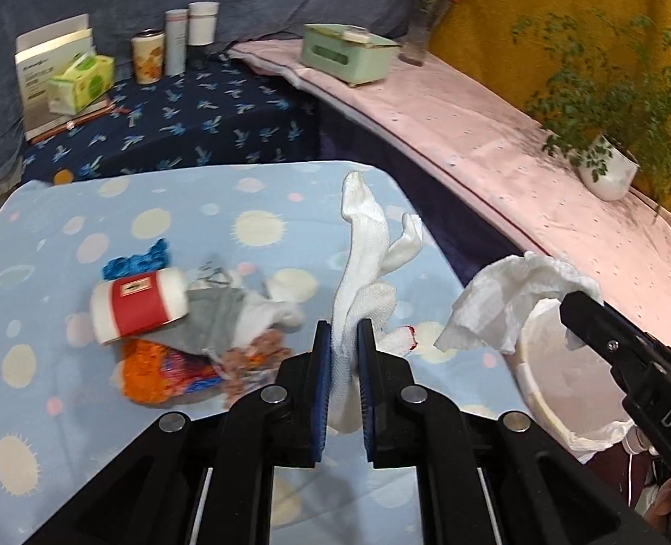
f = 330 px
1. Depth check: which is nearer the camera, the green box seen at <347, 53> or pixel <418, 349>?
pixel <418, 349>
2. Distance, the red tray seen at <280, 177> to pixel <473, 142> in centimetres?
no red tray in view
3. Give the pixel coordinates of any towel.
<511, 298>
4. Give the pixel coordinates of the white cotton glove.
<369, 244>
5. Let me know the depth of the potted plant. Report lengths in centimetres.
55.7 cm
